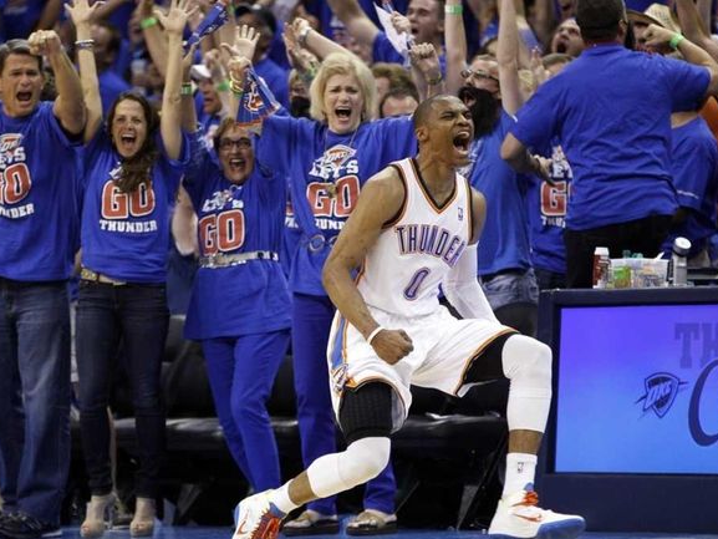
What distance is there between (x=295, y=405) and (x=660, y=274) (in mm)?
4753

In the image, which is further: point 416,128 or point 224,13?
point 224,13

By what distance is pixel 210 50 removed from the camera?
21.2 metres

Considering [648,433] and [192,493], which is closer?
[648,433]

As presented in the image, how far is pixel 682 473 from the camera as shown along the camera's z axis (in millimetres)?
15061

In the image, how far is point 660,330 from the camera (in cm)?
1527

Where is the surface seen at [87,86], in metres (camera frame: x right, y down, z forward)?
(-1.46, -0.99, 17.82)

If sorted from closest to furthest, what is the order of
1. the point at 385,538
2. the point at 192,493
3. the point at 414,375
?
the point at 414,375, the point at 385,538, the point at 192,493

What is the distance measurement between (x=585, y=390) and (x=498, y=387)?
2.44 meters

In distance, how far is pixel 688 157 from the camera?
18.1 m

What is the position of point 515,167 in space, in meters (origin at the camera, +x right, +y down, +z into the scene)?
(0.81, -0.53, 17.14)

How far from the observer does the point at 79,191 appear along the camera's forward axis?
18104mm

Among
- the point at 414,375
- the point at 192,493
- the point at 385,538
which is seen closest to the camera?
the point at 414,375

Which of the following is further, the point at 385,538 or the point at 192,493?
the point at 192,493

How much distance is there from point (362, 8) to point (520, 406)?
12.3 meters

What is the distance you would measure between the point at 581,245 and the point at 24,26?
12.7 metres

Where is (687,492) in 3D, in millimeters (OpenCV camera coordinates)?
(1483, 1006, 14921)

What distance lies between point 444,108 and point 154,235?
426 cm

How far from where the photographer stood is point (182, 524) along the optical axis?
1985cm

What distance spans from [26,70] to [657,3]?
18.5 ft

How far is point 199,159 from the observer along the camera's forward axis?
18.1 meters

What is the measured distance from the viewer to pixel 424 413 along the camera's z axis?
1840 centimetres

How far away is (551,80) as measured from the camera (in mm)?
16479
